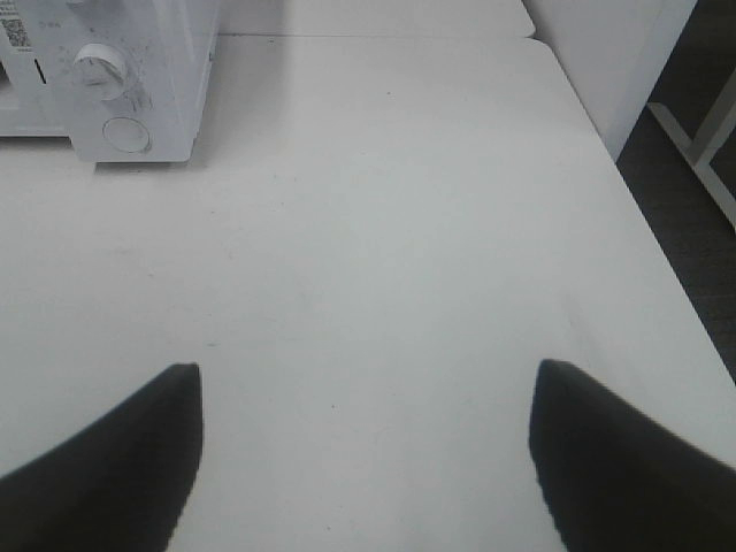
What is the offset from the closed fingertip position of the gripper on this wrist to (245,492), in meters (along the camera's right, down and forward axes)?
(-0.073, 0.111, 0.225)

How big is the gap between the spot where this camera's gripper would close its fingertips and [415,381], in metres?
0.28

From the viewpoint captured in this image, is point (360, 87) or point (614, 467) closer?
point (614, 467)

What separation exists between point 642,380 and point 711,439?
54 mm

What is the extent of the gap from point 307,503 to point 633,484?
0.29 m

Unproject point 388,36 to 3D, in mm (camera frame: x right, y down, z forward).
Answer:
(24, -262, 696)

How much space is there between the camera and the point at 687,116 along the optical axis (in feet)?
6.31

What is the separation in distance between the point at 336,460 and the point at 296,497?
0.03 m

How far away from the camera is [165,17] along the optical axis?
0.42m

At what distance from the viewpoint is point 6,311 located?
0.42m

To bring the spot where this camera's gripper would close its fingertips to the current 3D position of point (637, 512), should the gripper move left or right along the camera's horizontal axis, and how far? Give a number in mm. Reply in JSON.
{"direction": "right", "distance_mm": 38}

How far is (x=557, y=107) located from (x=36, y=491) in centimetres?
62.8

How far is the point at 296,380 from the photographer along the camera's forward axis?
394 millimetres

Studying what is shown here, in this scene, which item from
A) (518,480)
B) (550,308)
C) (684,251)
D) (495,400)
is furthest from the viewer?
(684,251)

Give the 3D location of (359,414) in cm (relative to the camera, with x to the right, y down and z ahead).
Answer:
(-0.6, 10.6, 38.0)

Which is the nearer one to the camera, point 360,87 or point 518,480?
point 518,480

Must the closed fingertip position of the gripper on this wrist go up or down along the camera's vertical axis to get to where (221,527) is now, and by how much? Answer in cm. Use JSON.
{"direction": "down", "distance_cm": 12.5}

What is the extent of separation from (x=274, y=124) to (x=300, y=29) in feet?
0.61

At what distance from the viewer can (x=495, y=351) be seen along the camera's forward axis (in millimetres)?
418

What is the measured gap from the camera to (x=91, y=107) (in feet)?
1.49

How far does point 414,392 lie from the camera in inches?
15.46

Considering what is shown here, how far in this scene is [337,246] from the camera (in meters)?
0.47

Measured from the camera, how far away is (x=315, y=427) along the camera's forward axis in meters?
0.37

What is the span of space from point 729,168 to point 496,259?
5.125ft

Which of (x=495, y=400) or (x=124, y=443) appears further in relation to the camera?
(x=495, y=400)

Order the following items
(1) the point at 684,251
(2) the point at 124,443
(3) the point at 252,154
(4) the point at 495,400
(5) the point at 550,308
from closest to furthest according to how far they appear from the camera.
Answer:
(2) the point at 124,443 < (4) the point at 495,400 < (5) the point at 550,308 < (3) the point at 252,154 < (1) the point at 684,251

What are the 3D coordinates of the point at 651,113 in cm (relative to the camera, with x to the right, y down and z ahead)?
(92.7, -46.0, 189.7)
